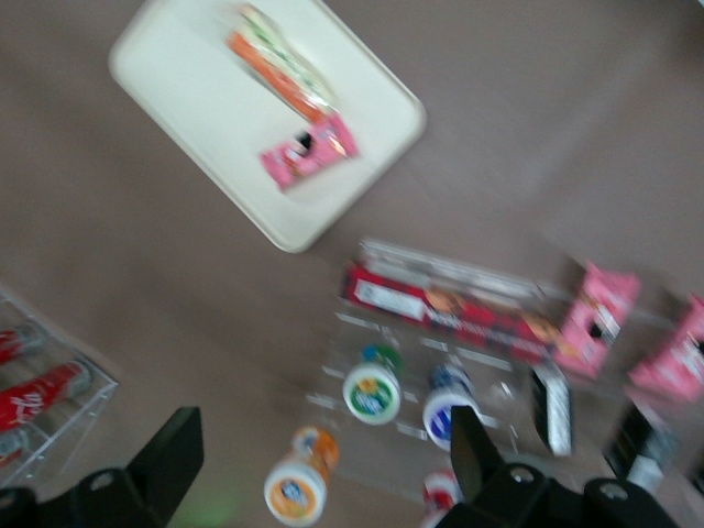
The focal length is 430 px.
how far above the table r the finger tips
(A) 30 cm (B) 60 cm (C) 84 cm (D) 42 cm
D
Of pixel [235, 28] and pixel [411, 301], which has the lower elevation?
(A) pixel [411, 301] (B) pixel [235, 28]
B
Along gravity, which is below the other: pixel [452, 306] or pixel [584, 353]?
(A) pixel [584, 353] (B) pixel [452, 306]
A
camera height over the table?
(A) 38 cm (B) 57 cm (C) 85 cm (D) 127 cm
B
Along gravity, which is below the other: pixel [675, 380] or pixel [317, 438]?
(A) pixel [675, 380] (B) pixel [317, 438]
A
